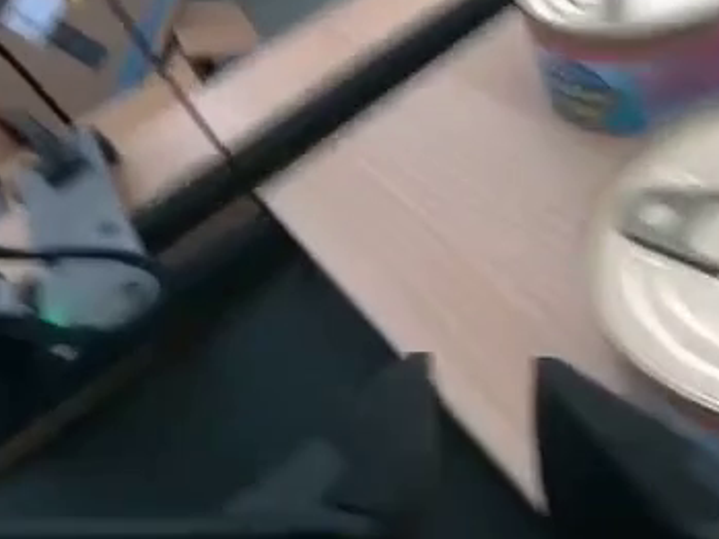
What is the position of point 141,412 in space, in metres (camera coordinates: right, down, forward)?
(-0.090, 0.059, 0.286)

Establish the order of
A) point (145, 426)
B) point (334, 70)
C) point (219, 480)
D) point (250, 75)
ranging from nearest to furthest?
1. point (219, 480)
2. point (145, 426)
3. point (334, 70)
4. point (250, 75)

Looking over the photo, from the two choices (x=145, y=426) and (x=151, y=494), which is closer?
(x=151, y=494)

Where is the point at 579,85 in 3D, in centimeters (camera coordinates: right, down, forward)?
(7.2, -6.0, 21.2)

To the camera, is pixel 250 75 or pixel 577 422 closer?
pixel 577 422

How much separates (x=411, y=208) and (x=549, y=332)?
0.075 m

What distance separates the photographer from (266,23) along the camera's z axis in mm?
2459

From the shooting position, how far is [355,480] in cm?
6.5

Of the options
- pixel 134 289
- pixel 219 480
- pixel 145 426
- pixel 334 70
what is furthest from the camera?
pixel 334 70

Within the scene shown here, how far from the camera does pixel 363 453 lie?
0.231 ft

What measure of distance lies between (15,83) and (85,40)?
235 millimetres

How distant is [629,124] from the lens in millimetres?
214

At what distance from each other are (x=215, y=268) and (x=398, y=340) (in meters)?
0.131

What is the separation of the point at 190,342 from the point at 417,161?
13.0 centimetres

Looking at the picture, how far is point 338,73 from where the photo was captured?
1.206 ft

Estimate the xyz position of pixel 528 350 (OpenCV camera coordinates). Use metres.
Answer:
(0.045, 0.022, 0.176)

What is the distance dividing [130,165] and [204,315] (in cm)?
16.1

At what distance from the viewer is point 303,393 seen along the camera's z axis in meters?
0.259

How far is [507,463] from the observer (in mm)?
162

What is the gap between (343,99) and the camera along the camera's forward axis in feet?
1.160

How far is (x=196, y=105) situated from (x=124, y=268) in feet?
0.543

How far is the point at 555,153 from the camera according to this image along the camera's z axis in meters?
0.223

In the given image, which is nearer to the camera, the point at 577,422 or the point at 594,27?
the point at 577,422
